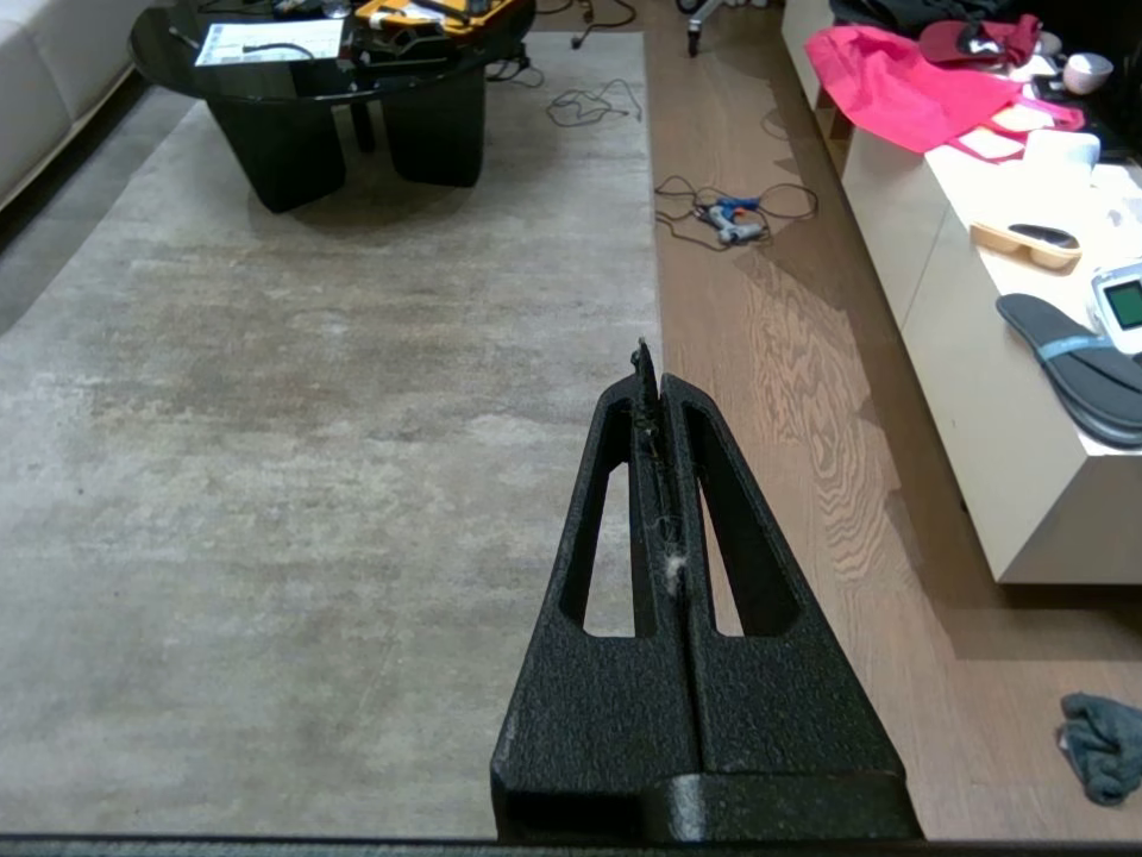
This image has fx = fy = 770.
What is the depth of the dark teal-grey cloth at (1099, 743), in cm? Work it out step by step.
Physical size ~ 11.8 cm
Edges: (1073, 766), (1141, 710)
Apparent size = sqrt((1141 - 1073)**2 + (766 - 710)**2) = 88 px
Depth = focal length * physical size / apparent size = 770 * 11.8 / 88 = 103.2 cm
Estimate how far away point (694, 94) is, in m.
2.415
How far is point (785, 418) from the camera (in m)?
1.495
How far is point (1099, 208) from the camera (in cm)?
126.1
